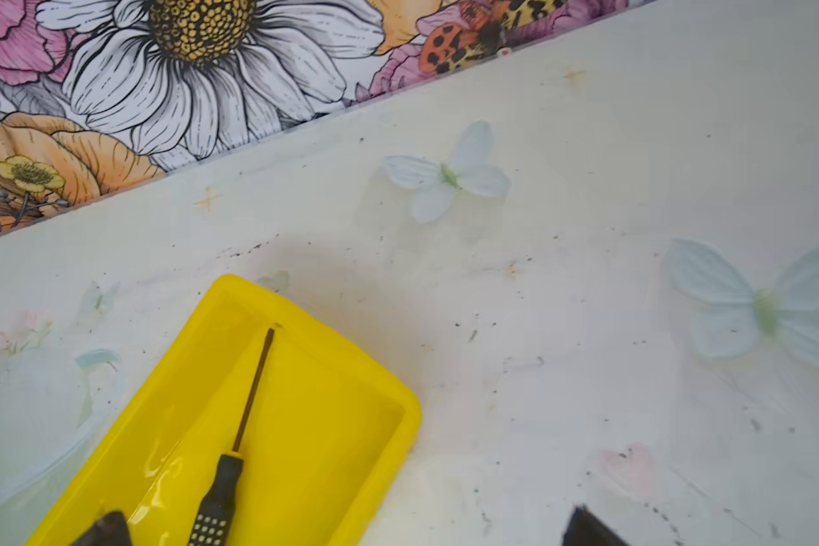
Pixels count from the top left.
Input: State the lateral offset of the screwdriver at (212, 524) with respect to the gripper tips.
Output: 3.9 inches left.
Input: Tool tip moves 10 inches along its heading. Still short of the screwdriver at (212, 524) afterwards? True or false?
Output: false
